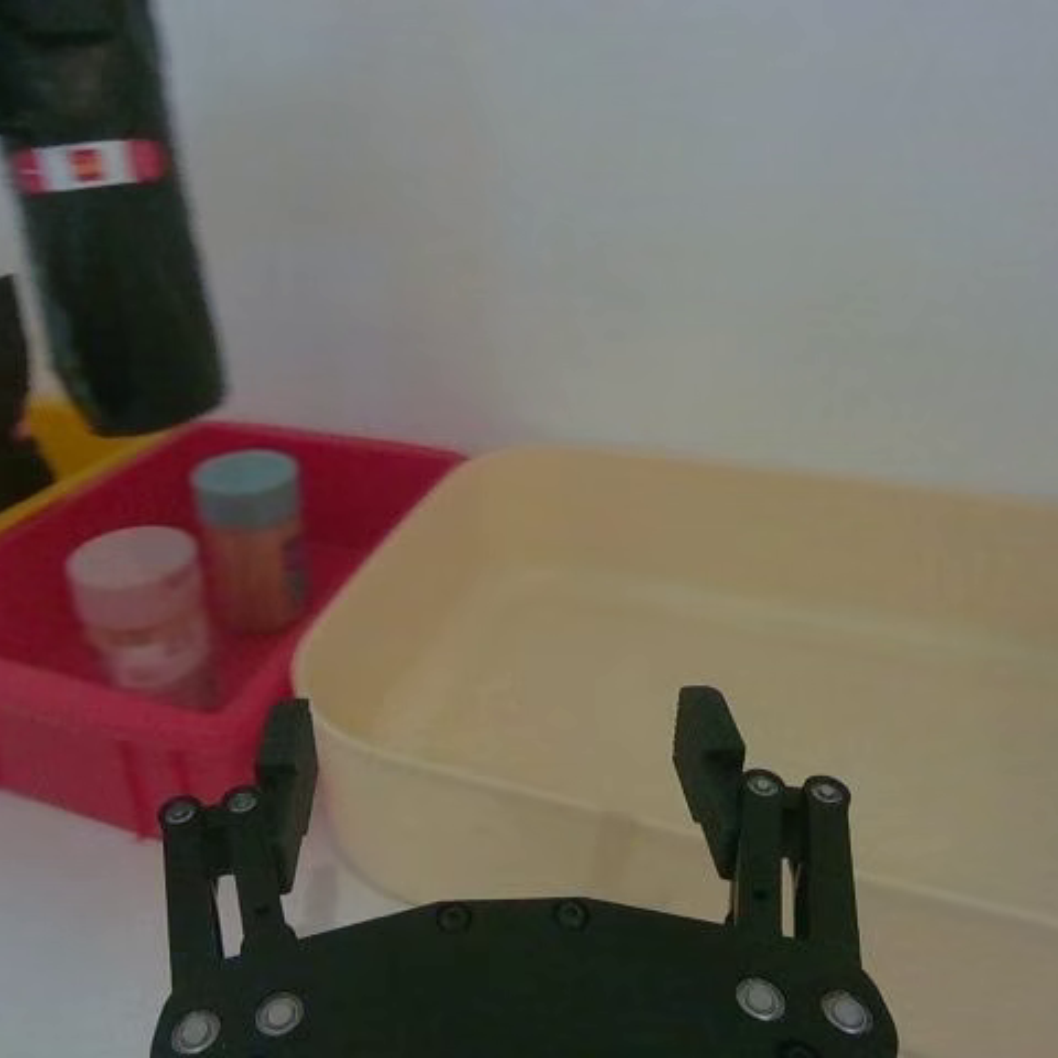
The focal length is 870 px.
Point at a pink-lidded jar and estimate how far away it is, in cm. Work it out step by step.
Pixel: (133, 578)
Endpoints: (87, 629), (203, 613)
Span in pixels = √((203 - 87)² + (629 - 613)²) = 117 px
Physical span ≈ 4.4 cm
Distance = focal length · physical span / span in pixels = 870 · 4.4 / 117 = 32.7 cm
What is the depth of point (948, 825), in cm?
32.8
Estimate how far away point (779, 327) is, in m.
0.41
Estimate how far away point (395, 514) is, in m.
0.49
